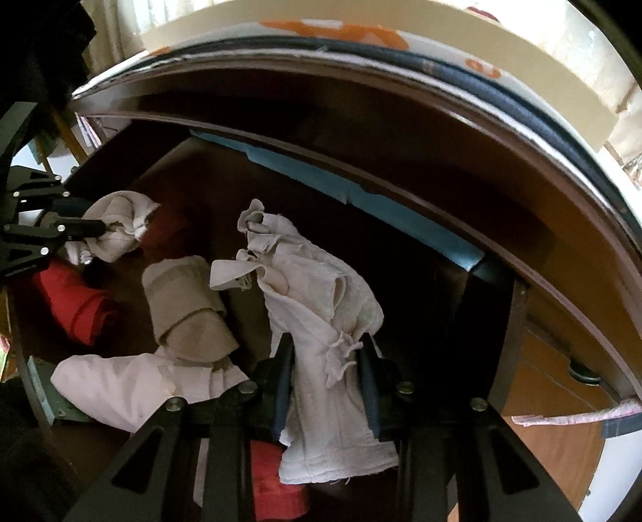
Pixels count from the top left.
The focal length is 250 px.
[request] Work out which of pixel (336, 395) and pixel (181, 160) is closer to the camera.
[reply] Pixel (336, 395)
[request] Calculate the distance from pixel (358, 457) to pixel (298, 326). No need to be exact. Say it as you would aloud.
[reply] Six centimetres
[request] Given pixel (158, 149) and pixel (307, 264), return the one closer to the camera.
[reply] Pixel (307, 264)
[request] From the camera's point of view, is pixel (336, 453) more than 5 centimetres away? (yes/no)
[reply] Yes
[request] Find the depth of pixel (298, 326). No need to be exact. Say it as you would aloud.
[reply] Ten centimetres
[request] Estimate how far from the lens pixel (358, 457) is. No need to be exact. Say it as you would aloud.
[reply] Eight centimetres
